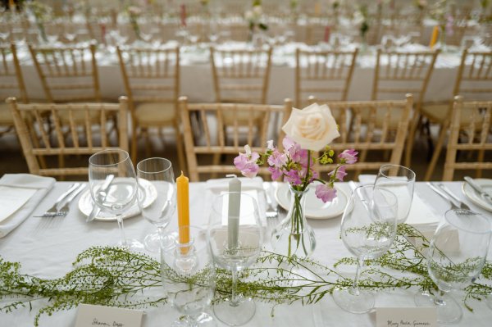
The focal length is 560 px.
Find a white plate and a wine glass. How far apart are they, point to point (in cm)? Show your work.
White plate: pixel (129, 212), depth ≈ 118.8 cm
Wine glass: pixel (366, 239), depth ≈ 95.6 cm
Offset in the image plane ≈ 45.2 cm
Depth offset = 118.8 − 95.6 = 23.2 cm
Distance = √(offset in the image plane² + depth offset²) = √(45.2² + 23.2²) = 50.8 cm
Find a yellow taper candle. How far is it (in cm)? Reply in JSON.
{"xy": [183, 208], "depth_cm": 99.2}
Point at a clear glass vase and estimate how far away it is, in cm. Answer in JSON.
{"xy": [294, 229], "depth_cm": 103.3}
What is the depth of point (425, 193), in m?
1.278
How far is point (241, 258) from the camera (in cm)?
90.7
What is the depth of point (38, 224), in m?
1.158
